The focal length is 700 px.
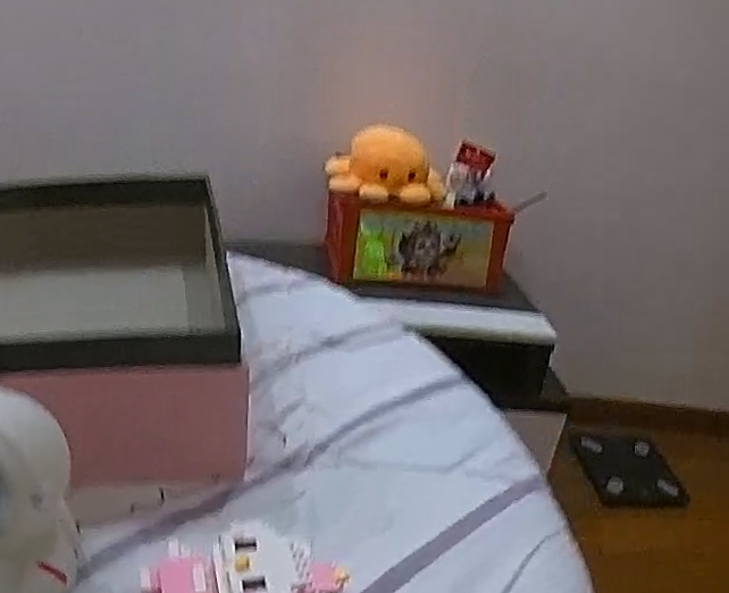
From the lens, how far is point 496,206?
52.82 inches

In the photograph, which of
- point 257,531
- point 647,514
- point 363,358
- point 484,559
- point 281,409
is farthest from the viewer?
point 647,514

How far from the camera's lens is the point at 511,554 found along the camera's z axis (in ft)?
0.755

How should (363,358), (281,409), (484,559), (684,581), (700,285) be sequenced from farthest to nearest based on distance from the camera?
(700,285) > (684,581) > (363,358) > (281,409) > (484,559)

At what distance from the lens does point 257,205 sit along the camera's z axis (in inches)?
56.11

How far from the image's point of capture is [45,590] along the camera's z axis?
0.171 m

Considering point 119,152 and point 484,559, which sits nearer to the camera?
point 484,559

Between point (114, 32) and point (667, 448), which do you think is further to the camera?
point (667, 448)

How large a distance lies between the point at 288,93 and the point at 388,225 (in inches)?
13.45

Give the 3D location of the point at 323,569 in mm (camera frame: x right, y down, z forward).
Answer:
(-11, 78, 191)

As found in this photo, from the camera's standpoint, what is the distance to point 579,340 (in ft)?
5.452

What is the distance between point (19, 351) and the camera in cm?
21.5

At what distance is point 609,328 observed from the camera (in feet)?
5.467

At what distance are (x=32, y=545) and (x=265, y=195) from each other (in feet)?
4.213

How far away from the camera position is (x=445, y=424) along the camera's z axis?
304 millimetres

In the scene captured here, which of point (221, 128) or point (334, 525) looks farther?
point (221, 128)

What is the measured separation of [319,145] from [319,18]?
0.264 metres

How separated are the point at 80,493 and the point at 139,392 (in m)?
0.046

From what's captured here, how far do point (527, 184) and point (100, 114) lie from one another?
88.5cm

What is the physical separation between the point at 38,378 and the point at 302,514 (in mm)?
104

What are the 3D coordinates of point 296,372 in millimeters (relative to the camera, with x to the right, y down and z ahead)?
(-32, 36, 327)

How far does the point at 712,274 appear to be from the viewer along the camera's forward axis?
164.7cm

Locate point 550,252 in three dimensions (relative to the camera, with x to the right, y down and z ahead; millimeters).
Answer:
(423, -115, 1567)
